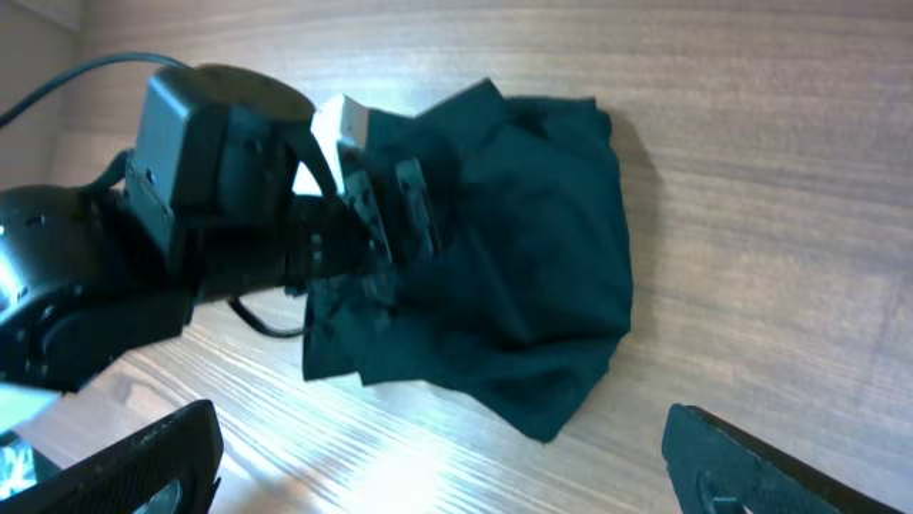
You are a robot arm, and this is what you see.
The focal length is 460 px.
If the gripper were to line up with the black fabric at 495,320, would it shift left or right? Right for the black fabric at 495,320.
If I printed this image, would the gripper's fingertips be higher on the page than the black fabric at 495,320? No.
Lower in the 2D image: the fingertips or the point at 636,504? The point at 636,504 is lower in the 2D image.
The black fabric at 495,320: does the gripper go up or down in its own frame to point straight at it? It's down in the gripper's frame.
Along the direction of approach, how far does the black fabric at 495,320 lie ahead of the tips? Estimated 257 mm.
